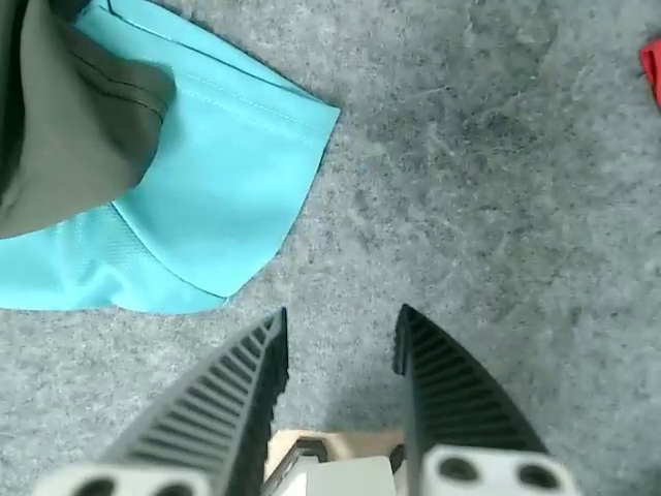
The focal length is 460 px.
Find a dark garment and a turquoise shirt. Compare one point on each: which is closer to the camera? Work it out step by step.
Dark garment: at (62, 115), depth ≈ 16.5 cm
Turquoise shirt: at (218, 176), depth ≈ 20.4 cm
Depths: 16.5 < 20.4
Closer to the camera: dark garment
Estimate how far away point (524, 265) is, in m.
0.225
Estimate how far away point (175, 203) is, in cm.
20.2
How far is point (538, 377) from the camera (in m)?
0.241
